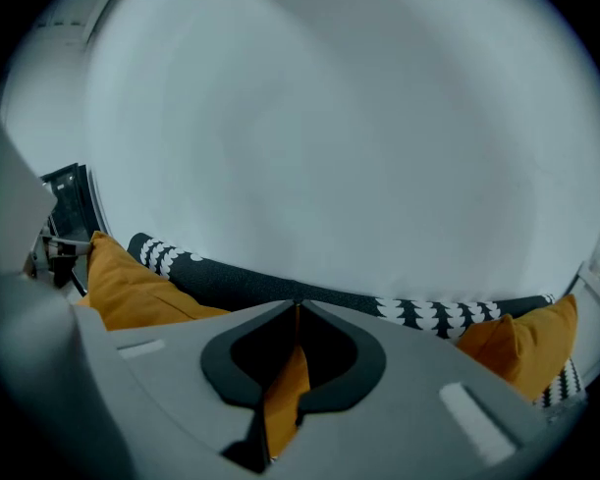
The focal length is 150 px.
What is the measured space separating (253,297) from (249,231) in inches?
4.38

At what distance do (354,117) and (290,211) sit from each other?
14.5cm

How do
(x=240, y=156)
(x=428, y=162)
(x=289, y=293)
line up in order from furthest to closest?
(x=289, y=293), (x=240, y=156), (x=428, y=162)

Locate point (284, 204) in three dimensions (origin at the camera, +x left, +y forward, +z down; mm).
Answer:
(22, 205, -50)

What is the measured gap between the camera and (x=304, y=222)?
209mm

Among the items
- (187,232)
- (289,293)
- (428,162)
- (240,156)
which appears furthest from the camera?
(187,232)

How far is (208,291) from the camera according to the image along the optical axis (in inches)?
9.85

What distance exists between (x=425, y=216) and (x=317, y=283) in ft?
0.63

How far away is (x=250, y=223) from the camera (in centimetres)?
23.4

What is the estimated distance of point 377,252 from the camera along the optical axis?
0.20 meters

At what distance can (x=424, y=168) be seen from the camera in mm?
134

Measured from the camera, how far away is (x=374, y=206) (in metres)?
0.17

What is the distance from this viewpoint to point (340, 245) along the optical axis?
0.21 metres

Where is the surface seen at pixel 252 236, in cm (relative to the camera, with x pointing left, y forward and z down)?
(8.0, 24.5, -0.6)

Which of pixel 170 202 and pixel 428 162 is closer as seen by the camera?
pixel 428 162

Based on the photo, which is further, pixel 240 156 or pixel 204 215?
pixel 204 215

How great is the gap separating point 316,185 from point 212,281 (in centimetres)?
25.8

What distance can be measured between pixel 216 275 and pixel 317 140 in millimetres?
289

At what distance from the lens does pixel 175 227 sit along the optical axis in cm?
30.2

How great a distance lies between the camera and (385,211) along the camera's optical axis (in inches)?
6.76

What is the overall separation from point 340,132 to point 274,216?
0.14m

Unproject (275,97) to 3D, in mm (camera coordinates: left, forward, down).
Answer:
(32, 141, -179)
